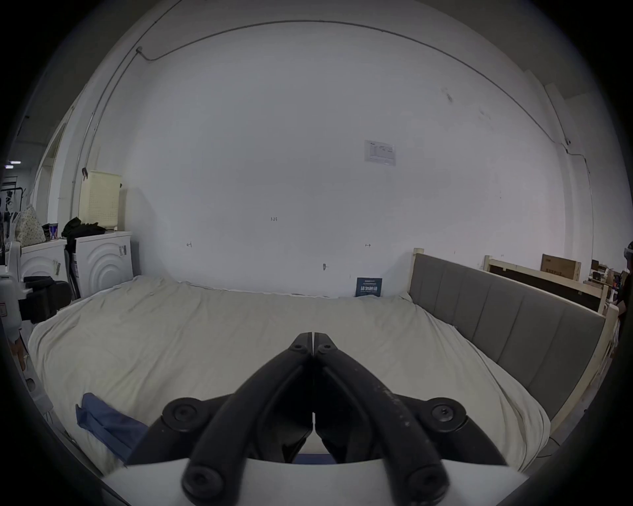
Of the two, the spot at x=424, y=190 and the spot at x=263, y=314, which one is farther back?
The spot at x=424, y=190, it's more distant.
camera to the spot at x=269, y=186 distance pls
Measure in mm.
It's roughly 1119 mm from the lens.
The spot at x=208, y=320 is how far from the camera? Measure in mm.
I'd estimate 677 mm.
